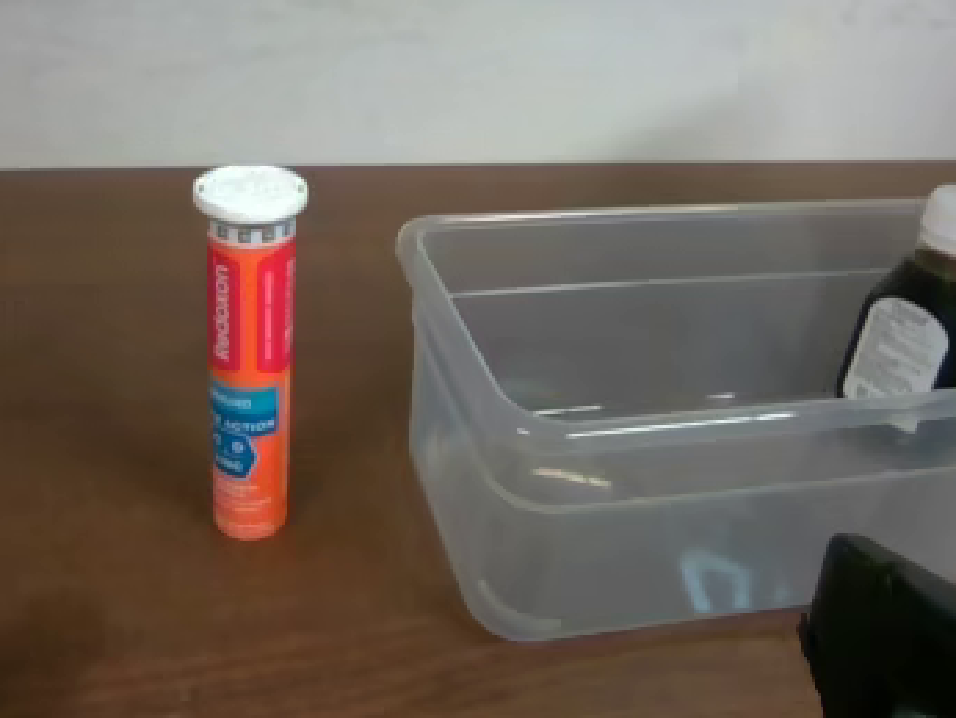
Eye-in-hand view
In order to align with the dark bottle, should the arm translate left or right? right
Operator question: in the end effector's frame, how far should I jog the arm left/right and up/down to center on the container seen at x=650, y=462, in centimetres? right by 7.6, down by 9.0
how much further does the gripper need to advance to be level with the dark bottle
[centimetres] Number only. 24.9
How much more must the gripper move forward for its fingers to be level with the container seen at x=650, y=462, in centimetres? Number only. 13.7
